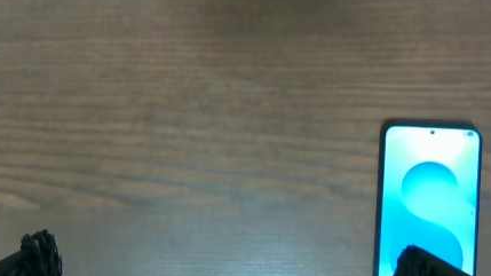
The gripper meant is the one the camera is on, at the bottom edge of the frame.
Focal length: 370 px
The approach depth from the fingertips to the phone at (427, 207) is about 165 millimeters.
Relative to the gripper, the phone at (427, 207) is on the right.
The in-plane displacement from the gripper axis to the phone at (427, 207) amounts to 158 millimeters right and 104 millimeters down.
